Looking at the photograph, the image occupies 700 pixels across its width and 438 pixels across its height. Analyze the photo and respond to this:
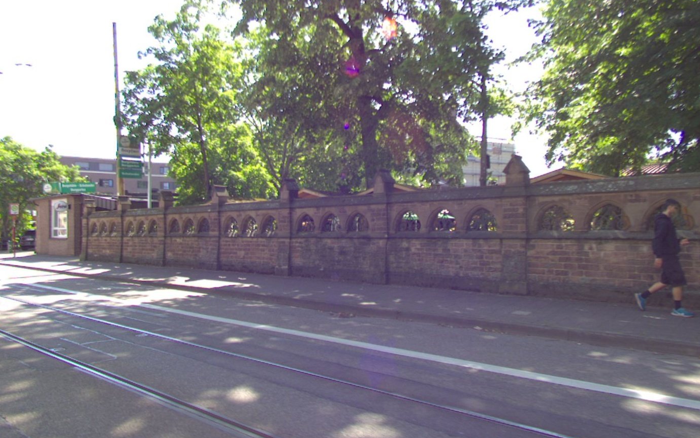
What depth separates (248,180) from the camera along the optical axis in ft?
74.2

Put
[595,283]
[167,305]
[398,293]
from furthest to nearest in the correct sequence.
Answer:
1. [398,293]
2. [167,305]
3. [595,283]

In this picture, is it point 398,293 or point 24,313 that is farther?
point 398,293

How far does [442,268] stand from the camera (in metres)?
11.7

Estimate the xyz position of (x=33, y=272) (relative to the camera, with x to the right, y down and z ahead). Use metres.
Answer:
(-13.69, 2.22, 21.43)

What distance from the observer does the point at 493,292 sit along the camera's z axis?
35.7ft

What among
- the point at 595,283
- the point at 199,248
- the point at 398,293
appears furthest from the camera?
the point at 199,248

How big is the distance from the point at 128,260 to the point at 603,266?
60.2ft

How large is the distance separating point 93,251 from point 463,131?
57.4 feet

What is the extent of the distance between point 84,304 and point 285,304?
4516 mm

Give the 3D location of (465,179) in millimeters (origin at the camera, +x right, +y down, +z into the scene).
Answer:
(4898, -1626, 21759)

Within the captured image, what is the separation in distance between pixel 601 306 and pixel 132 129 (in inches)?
685

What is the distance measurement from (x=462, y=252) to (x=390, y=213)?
84.2 inches

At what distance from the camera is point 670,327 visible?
25.1 feet

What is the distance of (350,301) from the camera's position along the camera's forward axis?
36.2 ft

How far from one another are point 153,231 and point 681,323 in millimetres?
18085

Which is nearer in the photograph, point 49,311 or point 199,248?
point 49,311

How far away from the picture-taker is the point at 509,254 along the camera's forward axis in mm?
10630

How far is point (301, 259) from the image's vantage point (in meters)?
14.6

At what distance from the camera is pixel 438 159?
20.1 metres

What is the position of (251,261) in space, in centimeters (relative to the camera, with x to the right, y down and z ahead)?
(-317, 132, 1610)

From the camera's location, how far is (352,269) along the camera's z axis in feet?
44.0

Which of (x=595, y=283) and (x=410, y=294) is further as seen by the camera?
(x=410, y=294)
